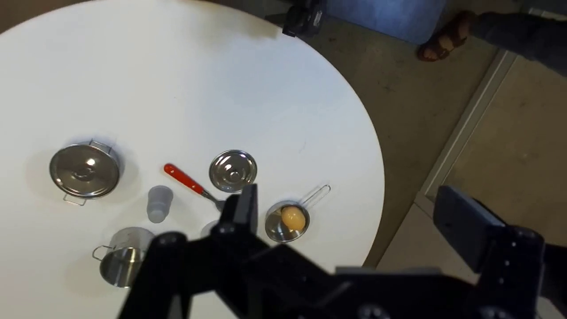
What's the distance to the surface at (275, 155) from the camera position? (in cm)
64.1
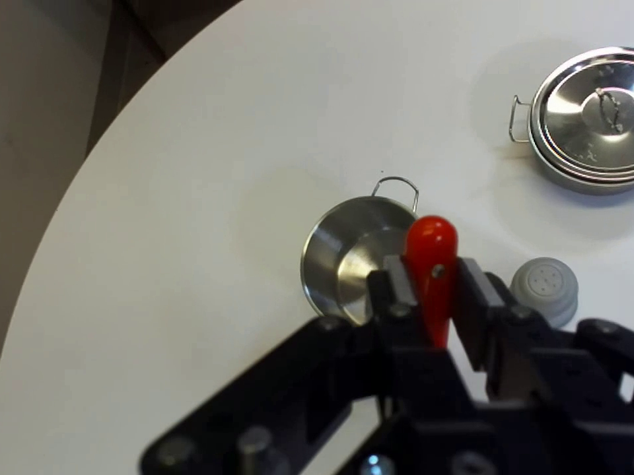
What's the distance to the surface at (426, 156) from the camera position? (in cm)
42.4
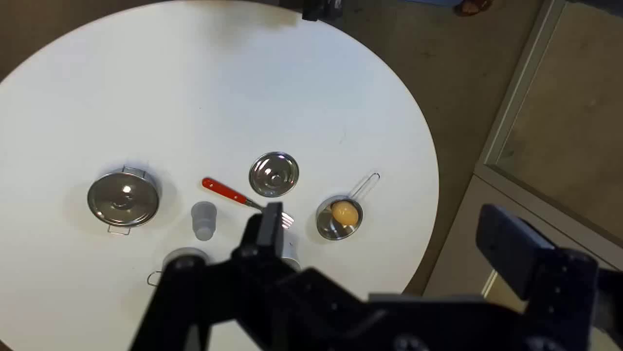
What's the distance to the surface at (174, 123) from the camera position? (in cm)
57.3
